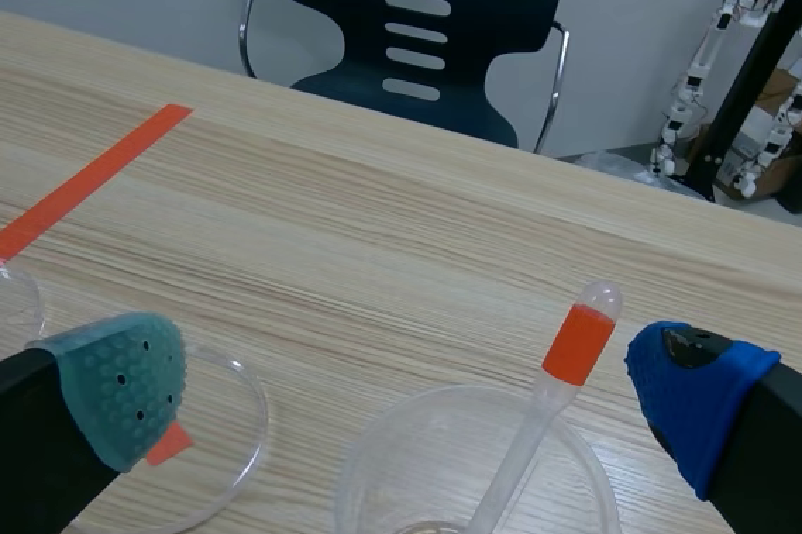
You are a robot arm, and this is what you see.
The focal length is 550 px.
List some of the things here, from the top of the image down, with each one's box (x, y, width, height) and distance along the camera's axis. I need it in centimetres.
orange tape strip: [0, 104, 192, 158], 31.0 cm
clear plastic bag: [575, 151, 130, 49], 152.1 cm

